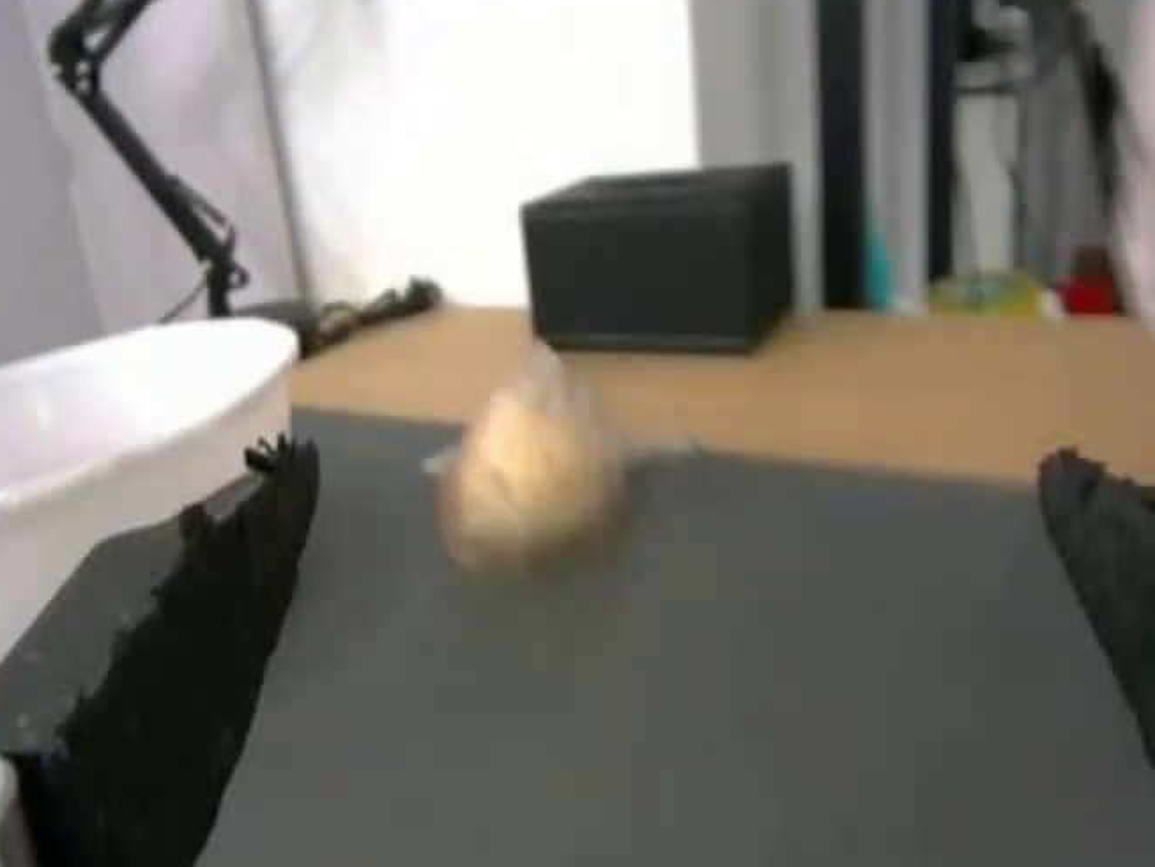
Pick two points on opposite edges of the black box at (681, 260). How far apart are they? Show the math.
Physical size: about 22.0 cm
Edges: (527, 265), (790, 257)
Size in pixels = sqrt((790 - 527)^2 + (265 - 257)^2) = 263 px
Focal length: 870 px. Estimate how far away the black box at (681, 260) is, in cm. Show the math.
Distance from the camera = focal length * physical size / size in pixels = 870 * 22.0 / 263 = 72.8 cm
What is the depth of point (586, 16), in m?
0.78
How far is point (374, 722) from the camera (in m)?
0.37
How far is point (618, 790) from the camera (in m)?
0.32
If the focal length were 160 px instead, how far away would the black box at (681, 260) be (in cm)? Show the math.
Distance from the camera = focal length * physical size / size in pixels = 160 * 22.0 / 263 = 13.4 cm
